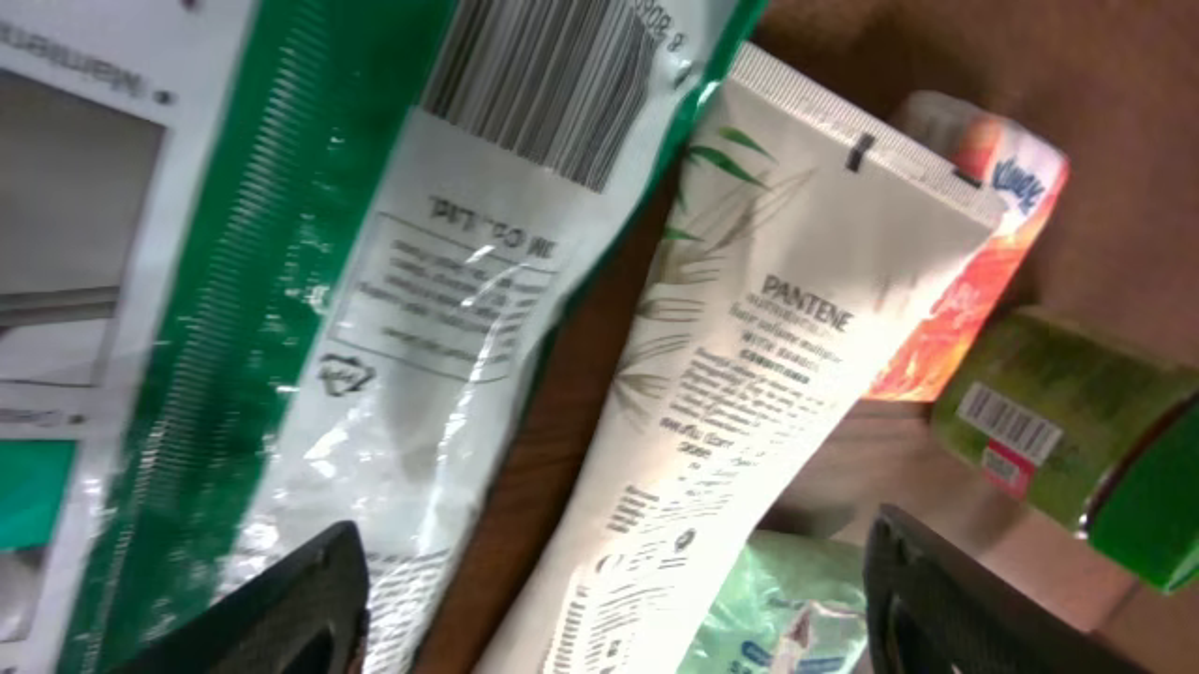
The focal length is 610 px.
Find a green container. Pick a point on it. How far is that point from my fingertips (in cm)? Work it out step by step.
Where the fingertips would meet: pixel (594, 553), depth ≈ 9.5 cm
Green container: pixel (1068, 410), depth ≈ 20.0 cm
Forward = object depth - fingertip depth = 20.0 - 9.5 = 10.5 cm
Right of the fingertips ≈ 15.7 cm
Down from the fingertips ≈ -1.0 cm
Distance = √(forward² + right² + down²) = √(10.5² + 15.7² + (-1.0)²) = 18.9 cm
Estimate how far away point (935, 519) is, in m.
0.304
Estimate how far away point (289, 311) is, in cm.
9.1
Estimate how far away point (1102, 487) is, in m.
0.189
